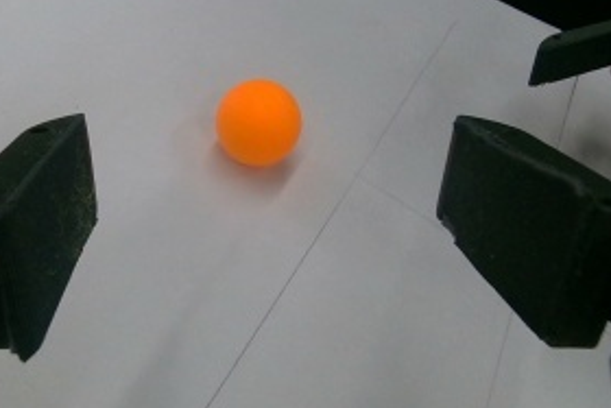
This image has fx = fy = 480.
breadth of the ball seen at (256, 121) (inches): 1.6
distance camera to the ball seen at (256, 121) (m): 0.206
